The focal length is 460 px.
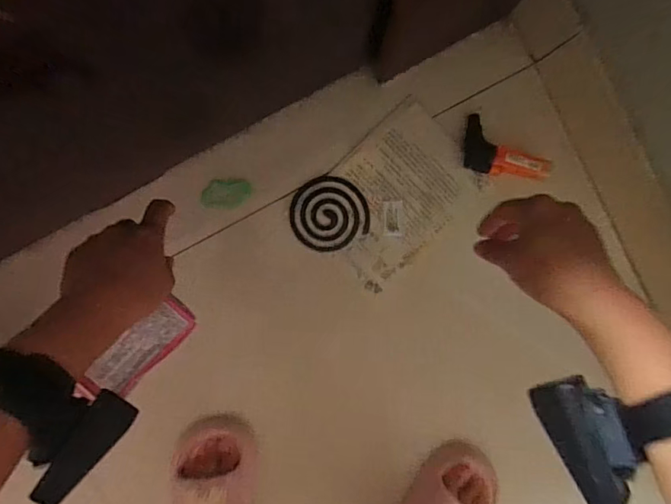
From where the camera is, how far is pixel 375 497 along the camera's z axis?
850 millimetres

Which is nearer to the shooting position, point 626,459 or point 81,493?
point 626,459

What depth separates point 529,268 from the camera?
30.9 cm

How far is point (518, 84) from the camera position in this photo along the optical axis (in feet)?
2.022

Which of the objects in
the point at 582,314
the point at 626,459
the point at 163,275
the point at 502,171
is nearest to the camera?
the point at 626,459

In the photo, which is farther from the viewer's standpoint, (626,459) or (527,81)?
(527,81)

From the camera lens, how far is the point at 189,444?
602mm

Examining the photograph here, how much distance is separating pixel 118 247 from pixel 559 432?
1.062ft

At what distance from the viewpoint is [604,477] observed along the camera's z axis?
0.792ft

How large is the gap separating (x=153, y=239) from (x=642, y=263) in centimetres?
59.8

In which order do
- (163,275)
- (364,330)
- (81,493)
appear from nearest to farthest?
(163,275), (81,493), (364,330)

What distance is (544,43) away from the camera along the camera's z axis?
0.549 m

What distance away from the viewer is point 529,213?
1.029 feet

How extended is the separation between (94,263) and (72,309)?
0.121 feet

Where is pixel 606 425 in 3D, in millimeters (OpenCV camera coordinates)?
(141, 90, 244)

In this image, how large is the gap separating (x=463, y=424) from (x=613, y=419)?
1.992ft

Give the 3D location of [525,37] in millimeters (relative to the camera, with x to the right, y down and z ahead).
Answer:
(230, -260, 556)

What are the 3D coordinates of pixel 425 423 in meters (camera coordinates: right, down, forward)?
(0.162, 0.309, 0.837)

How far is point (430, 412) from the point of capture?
832mm

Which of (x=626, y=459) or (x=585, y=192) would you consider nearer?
(x=626, y=459)

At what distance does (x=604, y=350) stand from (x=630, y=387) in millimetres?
23

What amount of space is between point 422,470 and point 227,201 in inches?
17.67

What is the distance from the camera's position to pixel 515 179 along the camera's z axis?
570 millimetres
